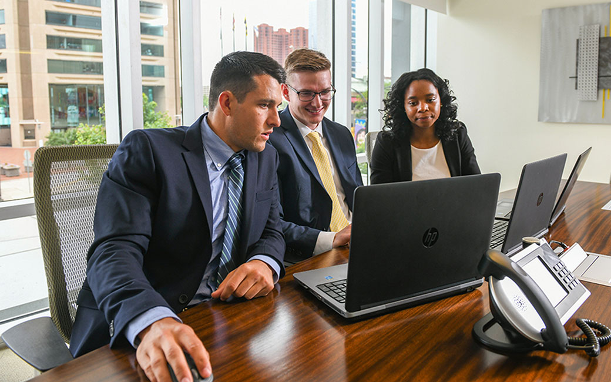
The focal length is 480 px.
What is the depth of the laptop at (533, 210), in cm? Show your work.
Edges: (537, 160), (511, 254)
Actual span ≈ 28.6 cm
Span in pixels = sqrt((537 - 511)^2 + (254 - 160)^2) = 98 px
Depth = focal length * actual span / span in pixels = 480 * 28.6 / 98 = 140.1 cm
